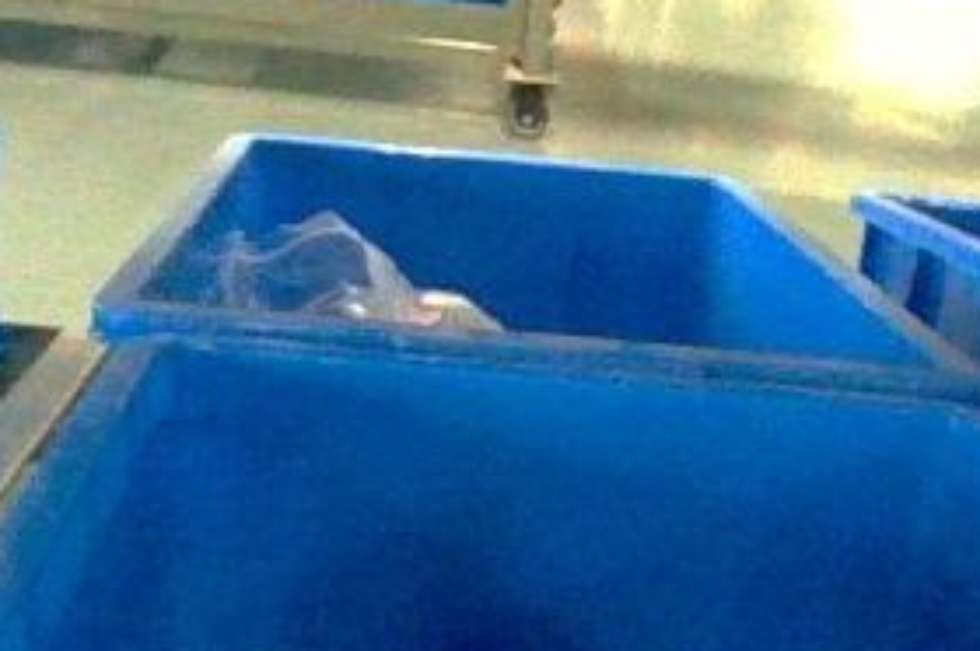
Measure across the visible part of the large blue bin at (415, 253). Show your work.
Real span ≈ 34.5 cm
Edges: (150, 235), (866, 285)
Span in the image = √((866 − 150)² + (285 − 235)²) = 718 px
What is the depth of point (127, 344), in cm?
49.6
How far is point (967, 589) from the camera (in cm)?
49.7
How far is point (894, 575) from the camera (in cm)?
53.4
